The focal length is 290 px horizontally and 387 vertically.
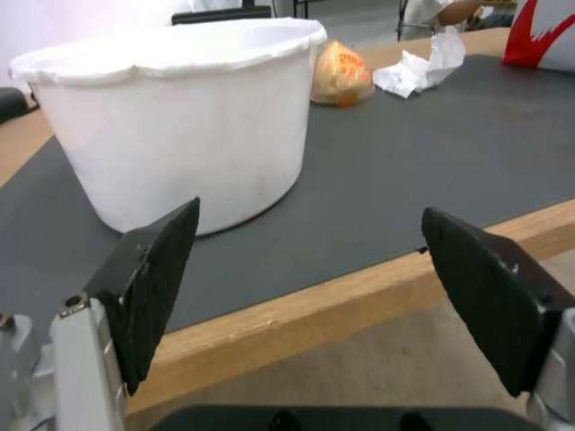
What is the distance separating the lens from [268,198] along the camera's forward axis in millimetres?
216

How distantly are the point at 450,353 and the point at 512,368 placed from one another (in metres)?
1.114

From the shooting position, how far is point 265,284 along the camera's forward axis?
0.176 m

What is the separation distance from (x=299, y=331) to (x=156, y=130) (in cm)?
11.6

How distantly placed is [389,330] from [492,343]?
1111 mm

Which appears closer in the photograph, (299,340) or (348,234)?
(299,340)

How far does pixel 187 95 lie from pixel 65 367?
11.5 centimetres

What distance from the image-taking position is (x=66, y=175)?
0.929 ft

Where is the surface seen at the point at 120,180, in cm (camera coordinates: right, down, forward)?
(-10.4, -1.7, 18.0)

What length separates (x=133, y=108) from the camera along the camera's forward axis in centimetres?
15.1

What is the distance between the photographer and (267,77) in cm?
16.8

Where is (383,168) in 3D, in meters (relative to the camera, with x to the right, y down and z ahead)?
(0.089, -0.034, 0.270)

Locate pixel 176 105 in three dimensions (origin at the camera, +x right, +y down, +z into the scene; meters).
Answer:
(-0.058, -0.044, 0.152)

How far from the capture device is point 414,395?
3.018ft

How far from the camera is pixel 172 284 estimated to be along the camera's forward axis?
103 millimetres

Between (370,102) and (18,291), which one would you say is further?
(370,102)

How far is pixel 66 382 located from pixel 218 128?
123 millimetres

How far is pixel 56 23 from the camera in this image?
0.599m

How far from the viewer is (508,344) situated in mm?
82

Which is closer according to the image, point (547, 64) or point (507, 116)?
point (507, 116)

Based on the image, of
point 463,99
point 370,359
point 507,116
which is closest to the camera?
point 507,116

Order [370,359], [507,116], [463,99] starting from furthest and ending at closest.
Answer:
[370,359]
[463,99]
[507,116]

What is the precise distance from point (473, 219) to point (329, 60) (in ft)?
0.840
